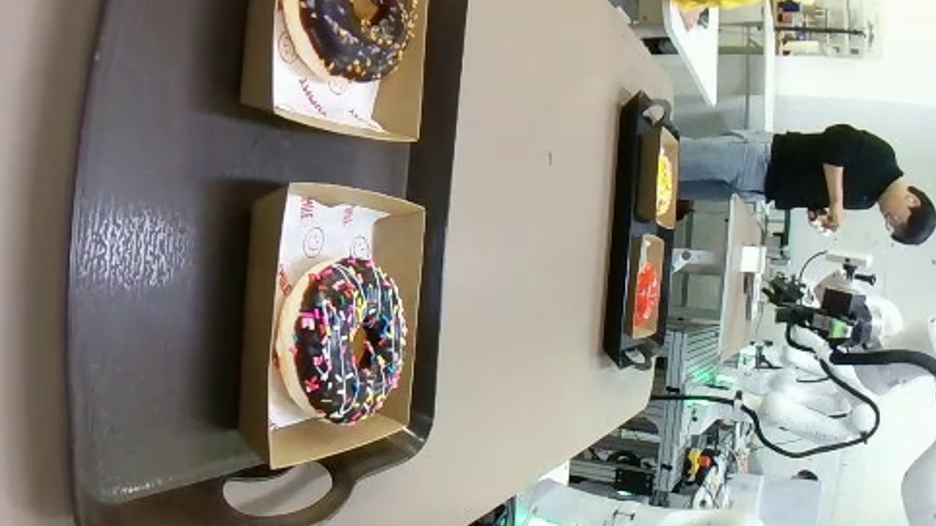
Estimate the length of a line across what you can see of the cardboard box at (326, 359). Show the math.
True span ≈ 15.1 cm
Edges: (319, 458), (340, 187)
Span in pixels = sqrt((340 - 319)^2 + (458 - 187)^2) = 272 px
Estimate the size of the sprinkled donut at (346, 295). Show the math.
True span ≈ 8.7 cm
Edges: (340, 261), (340, 422)
Span in pixels = 422 - 261 = 161 px
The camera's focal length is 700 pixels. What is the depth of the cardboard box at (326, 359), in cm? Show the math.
Distance = focal length * true span / span in pixels = 700 * 15.1 / 272 = 38.9 cm
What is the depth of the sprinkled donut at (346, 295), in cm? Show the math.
Distance = focal length * true span / span in pixels = 700 * 8.7 / 161 = 37.8 cm
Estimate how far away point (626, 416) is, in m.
1.105
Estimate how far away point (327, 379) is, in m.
0.359
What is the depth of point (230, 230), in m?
0.334
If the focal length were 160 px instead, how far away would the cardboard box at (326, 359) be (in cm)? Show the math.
Distance = focal length * true span / span in pixels = 160 * 15.1 / 272 = 8.9 cm
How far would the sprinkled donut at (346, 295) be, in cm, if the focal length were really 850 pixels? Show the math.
Distance = focal length * true span / span in pixels = 850 * 8.7 / 161 = 45.9 cm
